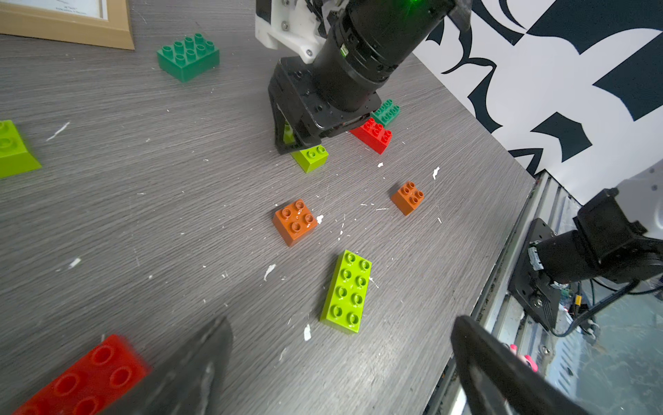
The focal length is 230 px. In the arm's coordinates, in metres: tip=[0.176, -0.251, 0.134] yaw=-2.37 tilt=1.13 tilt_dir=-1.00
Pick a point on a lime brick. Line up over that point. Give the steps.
Lime brick: at (348, 287)
Where the gripper would land: (279, 352)
Offset right in the picture ≈ 0.054 m
Offset up in the picture ≈ 0.050 m
Picture right, in the arm's axes = (cos(yaw), sin(yaw)) = (cos(-2.37), sin(-2.37)) = (-0.717, -0.697)
Picture up, in the arm's axes = (-sin(yaw), cos(yaw)) = (0.697, -0.717)
Move = offset right × picture right + offset up × picture up = 0.054 × (-0.717, -0.697) + 0.050 × (0.697, -0.717) = (-0.004, -0.073) m
Goal = tip + move = (0.176, -0.251) + (-0.004, -0.073) = (0.172, -0.324) m
Distance to move = √((-0.004)² + (-0.073)²) = 0.073 m
Lined up to begin with (within 0.02 m)? 0.073 ≥ 0.02, so no
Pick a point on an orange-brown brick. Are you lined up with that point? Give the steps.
Orange-brown brick: at (293, 219)
Where the gripper would land: (279, 352)
Offset right in the picture ≈ -0.005 m, after correcting for the viewing angle (in raw pixels, the point is right of the landing spot)
Offset up in the picture ≈ 0.104 m
Picture right, in the arm's axes = (cos(yaw), sin(yaw)) = (cos(-2.37), sin(-2.37)) = (-0.717, -0.697)
Picture up, in the arm's axes = (-sin(yaw), cos(yaw)) = (0.697, -0.717)
Move = offset right × picture right + offset up × picture up = -0.005 × (-0.717, -0.697) + 0.104 × (0.697, -0.717) = (0.076, -0.071) m
Goal = tip + move = (0.176, -0.251) + (0.076, -0.071) = (0.252, -0.322) m
Distance to move = √(0.076² + (-0.071)²) = 0.104 m
Lined up (within 0.02 m)? 0.104 ≥ 0.02, so no
